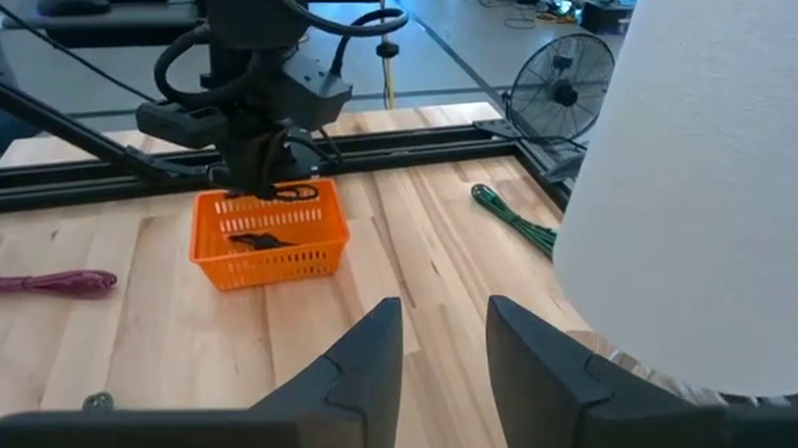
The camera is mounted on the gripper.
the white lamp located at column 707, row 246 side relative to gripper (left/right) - Right
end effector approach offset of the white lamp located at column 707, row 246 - 3.0 inches
